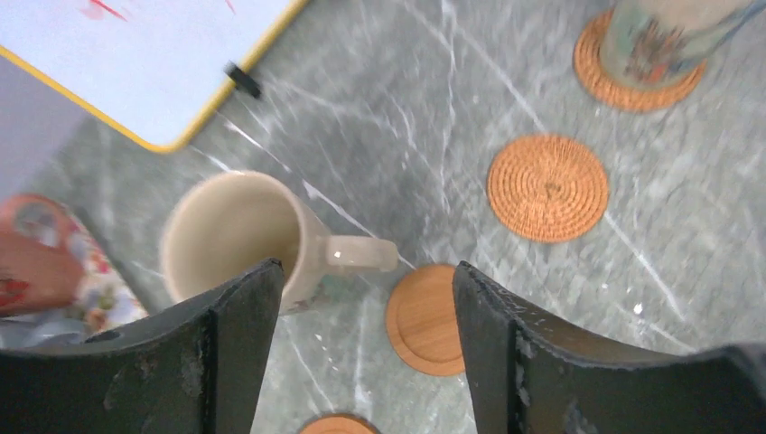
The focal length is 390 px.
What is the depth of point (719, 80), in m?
0.335
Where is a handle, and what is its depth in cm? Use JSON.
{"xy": [355, 253], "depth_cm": 23.2}
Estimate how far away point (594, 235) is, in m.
0.324
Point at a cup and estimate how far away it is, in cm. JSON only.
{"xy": [240, 221], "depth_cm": 28.1}
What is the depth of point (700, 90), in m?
0.336
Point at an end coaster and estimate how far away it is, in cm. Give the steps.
Pixel: (421, 320)
Opposite edges: (417, 269), (428, 373)
Apparent span = sqrt((428 - 417)^2 + (373 - 269)^2) = 105 px
Physical span: about 8.5 cm
Depth = focal length * physical span / apparent span = 390 * 8.5 / 105 = 31.6 cm
